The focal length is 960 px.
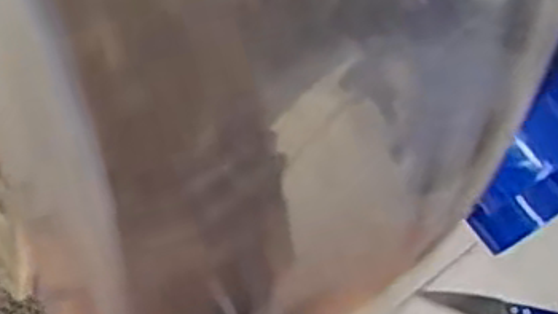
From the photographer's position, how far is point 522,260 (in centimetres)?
50.4

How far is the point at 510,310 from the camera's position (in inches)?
19.50

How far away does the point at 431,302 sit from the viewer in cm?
49.3

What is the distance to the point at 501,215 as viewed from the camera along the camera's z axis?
12.1cm

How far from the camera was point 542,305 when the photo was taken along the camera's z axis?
50.1 cm

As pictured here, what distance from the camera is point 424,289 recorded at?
0.496m

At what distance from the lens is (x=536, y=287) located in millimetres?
503
